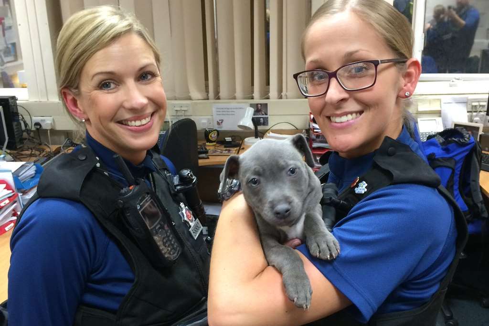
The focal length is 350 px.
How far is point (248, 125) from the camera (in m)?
3.164
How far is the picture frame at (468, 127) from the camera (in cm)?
274.6
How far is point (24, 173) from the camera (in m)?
2.035
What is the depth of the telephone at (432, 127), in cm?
305.7
